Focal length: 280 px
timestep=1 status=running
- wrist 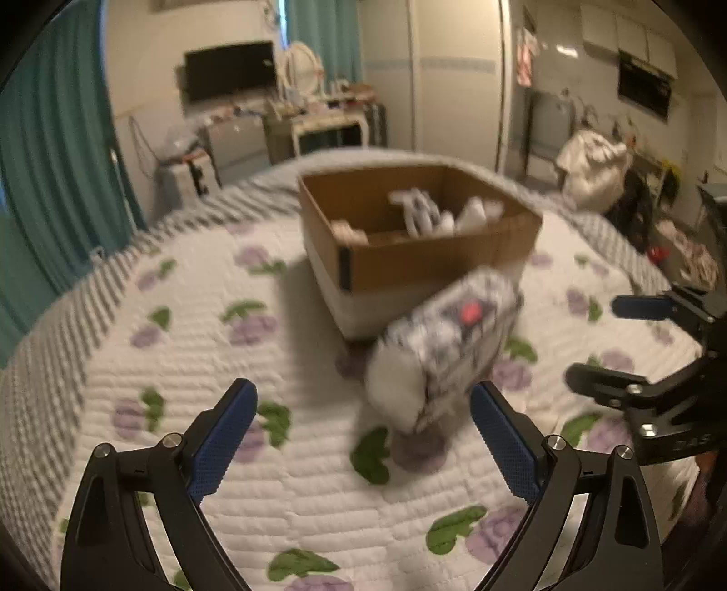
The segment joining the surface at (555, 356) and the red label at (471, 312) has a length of 14.5 cm.
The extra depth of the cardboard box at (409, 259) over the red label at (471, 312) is 2.7 cm.
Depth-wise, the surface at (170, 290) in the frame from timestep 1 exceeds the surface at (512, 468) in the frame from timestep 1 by 22.6 cm.
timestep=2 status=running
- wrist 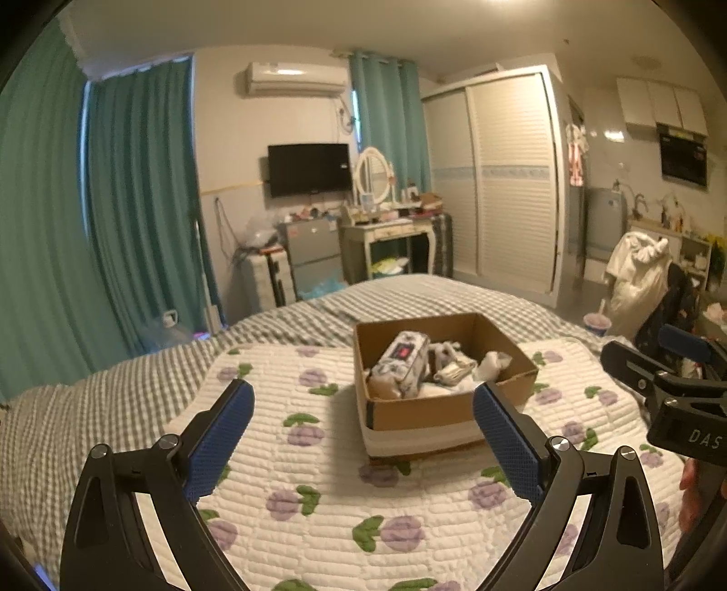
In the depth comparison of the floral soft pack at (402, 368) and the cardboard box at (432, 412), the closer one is the cardboard box.
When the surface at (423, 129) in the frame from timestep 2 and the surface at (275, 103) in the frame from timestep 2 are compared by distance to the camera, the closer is the surface at (275, 103) in the frame from timestep 2.
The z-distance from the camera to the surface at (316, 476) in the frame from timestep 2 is 29.6 cm.
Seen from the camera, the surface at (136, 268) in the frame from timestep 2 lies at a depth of 160.4 cm.
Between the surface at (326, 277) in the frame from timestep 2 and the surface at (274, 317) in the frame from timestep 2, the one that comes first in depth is the surface at (274, 317) in the frame from timestep 2.
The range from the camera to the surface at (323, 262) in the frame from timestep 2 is 204.7 cm.
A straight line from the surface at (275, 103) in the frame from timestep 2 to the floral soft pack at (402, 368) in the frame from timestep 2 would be 238.5 cm long.
